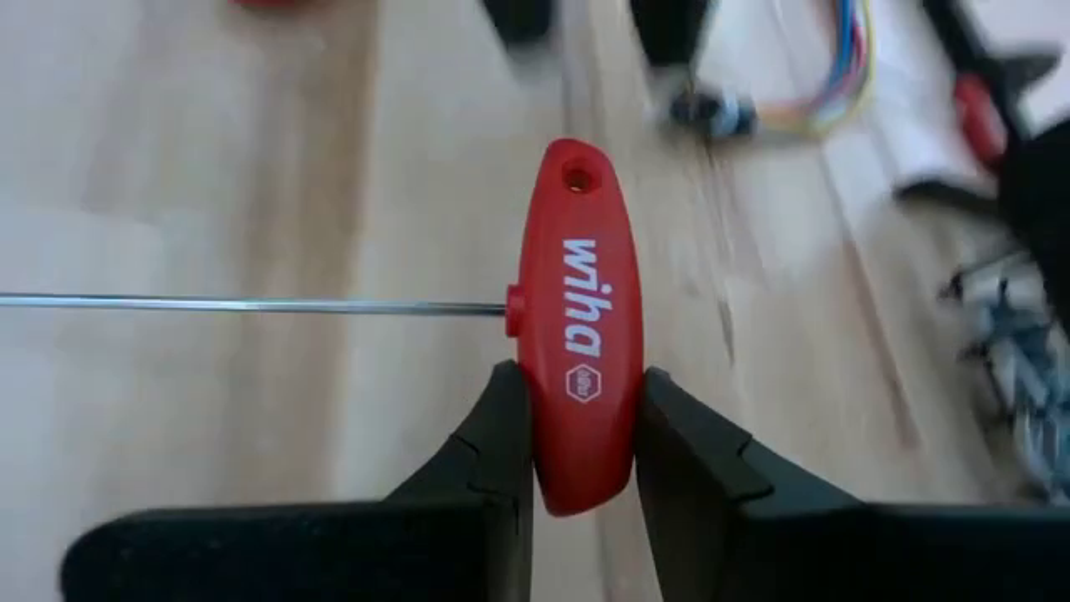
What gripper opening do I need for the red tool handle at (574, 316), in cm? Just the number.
2.6
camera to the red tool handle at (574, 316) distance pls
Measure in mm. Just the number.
101
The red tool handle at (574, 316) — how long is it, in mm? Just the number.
71
